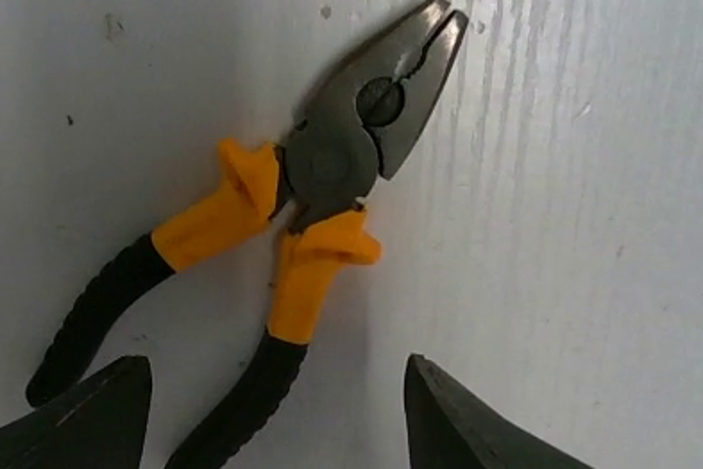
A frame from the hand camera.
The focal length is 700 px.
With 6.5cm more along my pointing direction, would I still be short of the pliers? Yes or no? no
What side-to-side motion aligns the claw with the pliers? 1.9cm right
